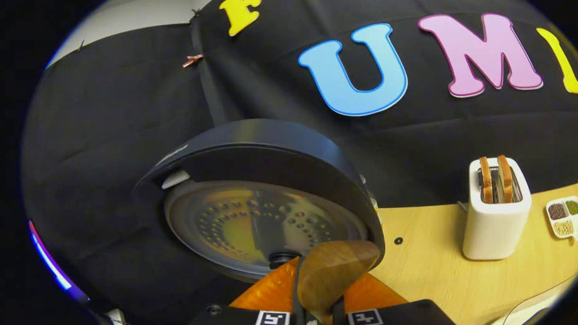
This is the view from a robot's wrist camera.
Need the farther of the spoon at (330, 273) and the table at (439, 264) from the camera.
The table
